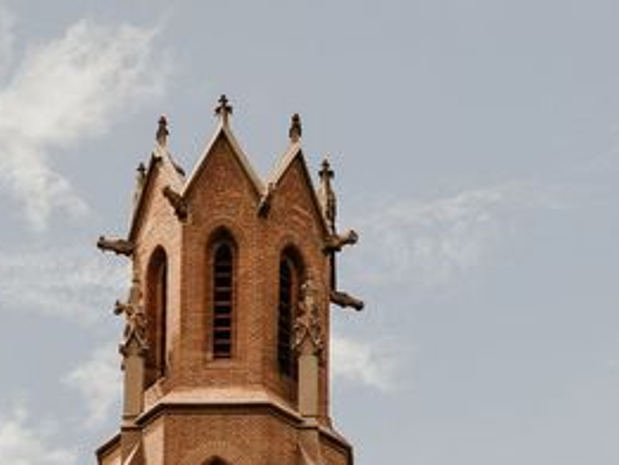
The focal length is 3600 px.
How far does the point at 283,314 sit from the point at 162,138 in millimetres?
4674

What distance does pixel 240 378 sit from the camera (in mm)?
65051

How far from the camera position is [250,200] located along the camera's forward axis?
66977 mm

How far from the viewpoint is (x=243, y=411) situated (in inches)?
2534

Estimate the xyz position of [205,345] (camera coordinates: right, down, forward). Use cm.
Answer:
(-190, 205, 6555)

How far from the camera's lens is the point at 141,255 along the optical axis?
67.9 meters

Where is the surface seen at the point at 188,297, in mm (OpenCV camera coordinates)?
(-2209, 1191, 65913)

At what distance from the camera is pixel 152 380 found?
65.9 meters

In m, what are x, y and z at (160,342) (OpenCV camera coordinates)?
(-2.75, 2.03, 66.38)

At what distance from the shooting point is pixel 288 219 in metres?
67.5

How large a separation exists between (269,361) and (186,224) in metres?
3.19

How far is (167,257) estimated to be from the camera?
2637 inches

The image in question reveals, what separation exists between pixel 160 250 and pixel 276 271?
2.37 metres

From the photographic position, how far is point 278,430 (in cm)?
6449

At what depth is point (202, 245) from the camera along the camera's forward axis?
66.5 meters
